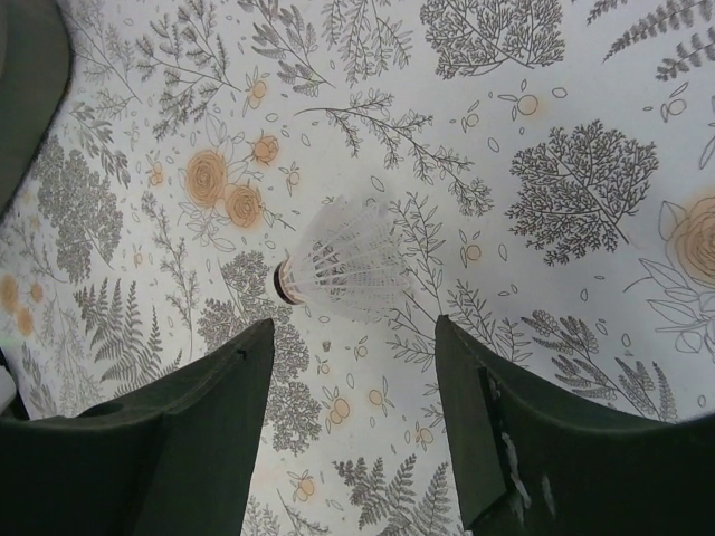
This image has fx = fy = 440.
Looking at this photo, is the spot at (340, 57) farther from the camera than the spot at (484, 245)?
yes

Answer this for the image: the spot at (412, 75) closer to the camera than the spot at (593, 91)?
no

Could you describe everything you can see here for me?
A white plastic-looking shuttlecock lies on its side on a pale cloth printed with plants and flowers. Two dark gripper fingers reach in from the bottom of the view, spread apart. Part of a dark rounded object shows at the upper left corner.

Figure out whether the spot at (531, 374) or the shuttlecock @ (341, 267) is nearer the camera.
Should be the spot at (531, 374).

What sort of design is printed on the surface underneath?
It has dark line drawings of ferns and leafy sprigs, with yellow-orange flowers, on a pale background.

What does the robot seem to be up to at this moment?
It seems to be reaching its open gripper toward a shuttlecock, probably to pick it up.

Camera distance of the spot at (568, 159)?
Around 7.6 in.

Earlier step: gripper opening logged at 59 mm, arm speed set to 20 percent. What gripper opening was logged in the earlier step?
59 mm

